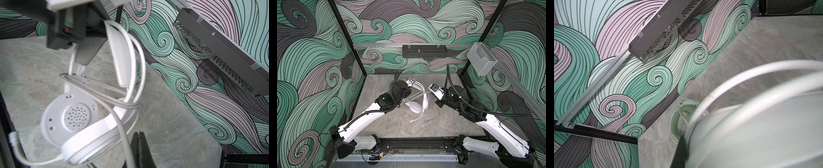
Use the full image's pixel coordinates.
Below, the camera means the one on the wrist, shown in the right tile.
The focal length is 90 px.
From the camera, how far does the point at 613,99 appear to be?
20.12 inches

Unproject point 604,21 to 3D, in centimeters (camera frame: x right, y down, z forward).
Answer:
(-31.1, -23.1, 35.8)

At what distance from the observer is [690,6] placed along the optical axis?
31.8cm

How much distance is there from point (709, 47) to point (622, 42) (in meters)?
0.479

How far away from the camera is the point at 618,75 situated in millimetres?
467

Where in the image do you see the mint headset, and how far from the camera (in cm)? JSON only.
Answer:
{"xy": [674, 123], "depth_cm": 50.9}

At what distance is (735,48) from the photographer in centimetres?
57.7

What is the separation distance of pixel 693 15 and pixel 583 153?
831 millimetres

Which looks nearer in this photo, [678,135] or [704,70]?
[678,135]

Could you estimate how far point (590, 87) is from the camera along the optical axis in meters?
0.416

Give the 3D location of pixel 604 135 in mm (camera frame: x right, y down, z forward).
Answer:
(-485, 270, 558)

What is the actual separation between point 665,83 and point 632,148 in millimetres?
488

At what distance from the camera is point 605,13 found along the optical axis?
0.350m

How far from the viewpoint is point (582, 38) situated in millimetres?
354

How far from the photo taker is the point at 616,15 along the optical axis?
36.5cm

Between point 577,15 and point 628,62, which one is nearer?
point 577,15

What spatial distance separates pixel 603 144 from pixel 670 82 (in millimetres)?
504
